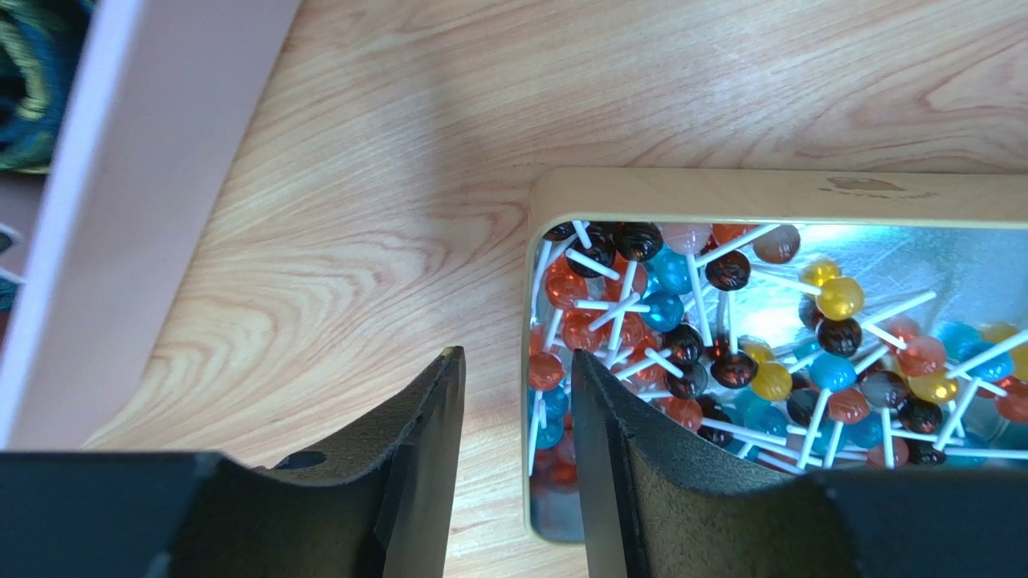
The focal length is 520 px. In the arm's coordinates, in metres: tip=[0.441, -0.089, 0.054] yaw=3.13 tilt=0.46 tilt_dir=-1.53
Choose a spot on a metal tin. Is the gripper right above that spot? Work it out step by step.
Metal tin: pixel (724, 193)
Spot straight below the gripper: (522, 300)
Error right in the picture ~ 0.053 m
Error up in the picture ~ 0.048 m
Picture right, in the arm's axes = (cos(yaw), sin(yaw)) = (cos(3.13), sin(3.13)) = (-1.000, 0.012)
Picture up, in the arm's axes = (-sin(yaw), cos(yaw)) = (-0.012, -1.000)
Move = error right * picture right + error up * picture up = 0.053 * (-1.000, 0.012) + 0.048 * (-0.012, -1.000) = (-0.054, -0.047) m
Target = tip + move = (0.441, -0.089) + (-0.054, -0.047) = (0.387, -0.136) m
Distance to move = sqrt((-0.054)**2 + (-0.047)**2) = 0.072 m
Lined up (within 0.02 m)? 0.072 >= 0.02, so no
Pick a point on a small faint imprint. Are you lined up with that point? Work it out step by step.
Small faint imprint: pixel (863, 188)
Spot straight below the gripper: (522, 300)
Error right in the picture ~ 0.095 m
Error up in the picture ~ 0.047 m
Picture right, in the arm's axes = (cos(yaw), sin(yaw)) = (cos(3.13), sin(3.13)) = (-1.000, 0.012)
Picture up, in the arm's axes = (-sin(yaw), cos(yaw)) = (-0.012, -1.000)
Move = error right * picture right + error up * picture up = 0.095 * (-1.000, 0.012) + 0.047 * (-0.012, -1.000) = (-0.096, -0.046) m
Target = tip + move = (0.441, -0.089) + (-0.096, -0.046) = (0.345, -0.135) m
Distance to move = sqrt((-0.096)**2 + (-0.046)**2) = 0.106 m
Lined up (within 0.02 m)? 0.106 >= 0.02, so no
